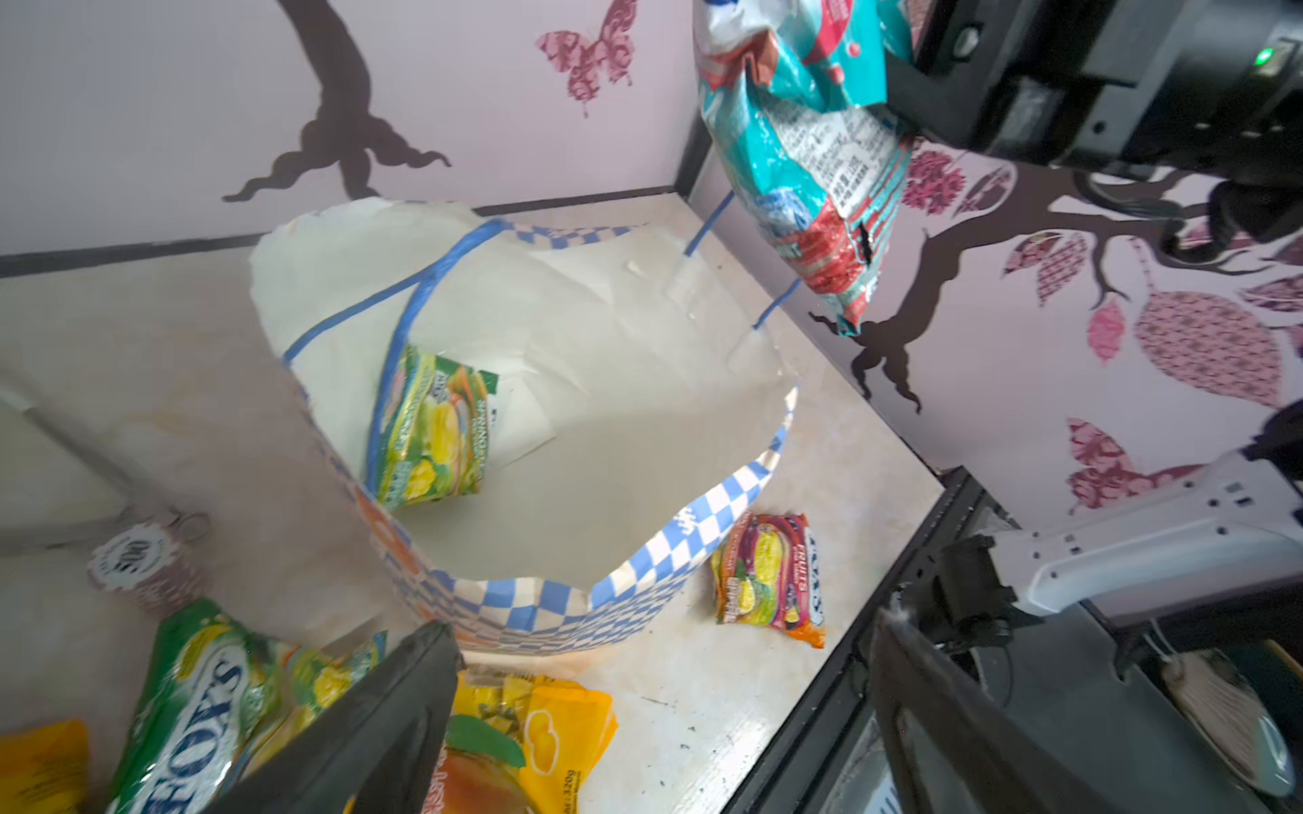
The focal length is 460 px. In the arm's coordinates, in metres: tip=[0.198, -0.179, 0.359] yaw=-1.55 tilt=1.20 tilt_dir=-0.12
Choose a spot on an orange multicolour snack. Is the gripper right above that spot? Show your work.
Orange multicolour snack: at (767, 566)
Where the gripper would land: (516, 751)
Offset right in the image ≈ 0.230 m
Offset up in the image ≈ 0.151 m
Image right, in the arm's axes = (cos(yaw), sin(yaw)) = (cos(-1.55), sin(-1.55)) = (0.021, -1.000)
Image up, in the arm's axes = (-sin(yaw), cos(yaw)) = (1.000, 0.021)
Move = offset right × image right + offset up × image up = 0.230 × (0.021, -1.000) + 0.151 × (1.000, 0.021) = (0.156, -0.227) m
Target = tip + move = (0.198, -0.179) + (0.156, -0.227) = (0.354, -0.406) m
Length of the move = √(0.156² + (-0.227)²) = 0.275 m
Lined up (within 0.02 m)? 0.275 ≥ 0.02, so no
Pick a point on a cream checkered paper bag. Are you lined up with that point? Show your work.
Cream checkered paper bag: at (640, 425)
Where the gripper would land: (516, 751)
Offset right in the image ≈ 0.070 m
Offset up in the image ≈ 0.242 m
Image right, in the arm's axes = (cos(yaw), sin(yaw)) = (cos(-1.55), sin(-1.55)) = (0.021, -1.000)
Image up, in the arm's axes = (-sin(yaw), cos(yaw)) = (1.000, 0.021)
Move = offset right × image right + offset up × image up = 0.070 × (0.021, -1.000) + 0.242 × (1.000, 0.021) = (0.243, -0.065) m
Target = tip + move = (0.198, -0.179) + (0.243, -0.065) = (0.441, -0.244) m
Length of the move = √(0.243² + (-0.065)²) = 0.252 m
Lined up (within 0.02 m)? 0.252 ≥ 0.02, so no
